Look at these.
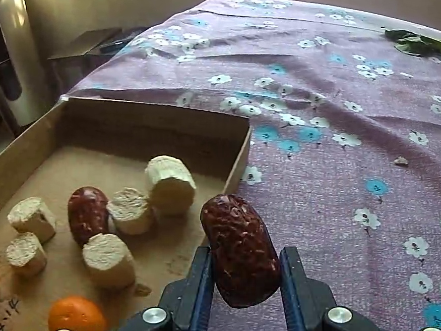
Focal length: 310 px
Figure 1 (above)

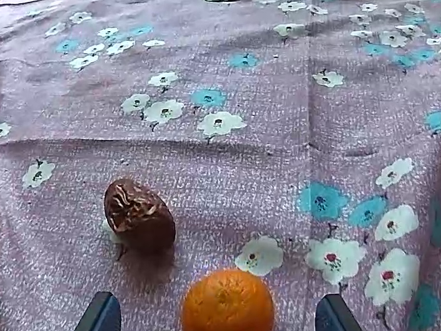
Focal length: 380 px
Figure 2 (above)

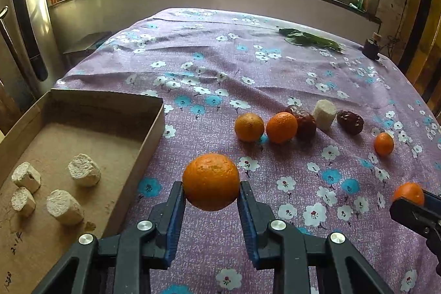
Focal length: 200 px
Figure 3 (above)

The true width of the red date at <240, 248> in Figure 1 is 2.3 centimetres.
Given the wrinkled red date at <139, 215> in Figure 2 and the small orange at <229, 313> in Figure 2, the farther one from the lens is the wrinkled red date.
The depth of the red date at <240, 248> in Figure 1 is 10.7 centimetres.
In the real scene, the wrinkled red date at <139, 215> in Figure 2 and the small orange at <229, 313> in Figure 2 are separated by 5.9 centimetres, point to point.
